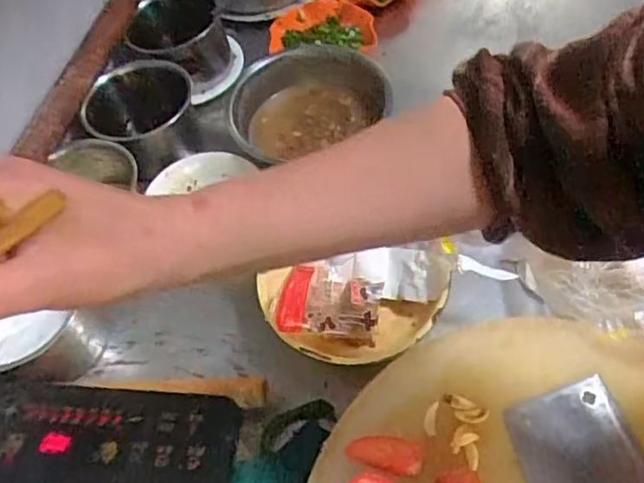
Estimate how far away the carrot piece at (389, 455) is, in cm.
49.7
